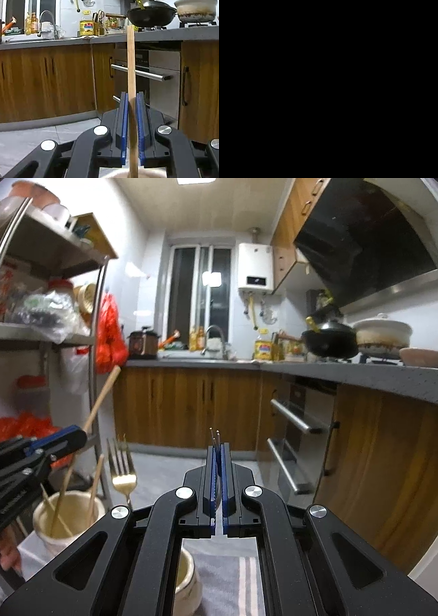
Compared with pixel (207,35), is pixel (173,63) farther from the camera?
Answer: yes
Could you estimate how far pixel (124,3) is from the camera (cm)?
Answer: 176.6cm
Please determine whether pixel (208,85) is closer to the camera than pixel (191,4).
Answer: yes
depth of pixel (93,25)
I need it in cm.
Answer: 176.7cm
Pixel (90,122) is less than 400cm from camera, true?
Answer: yes
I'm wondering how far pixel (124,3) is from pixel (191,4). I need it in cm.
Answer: 126.2cm
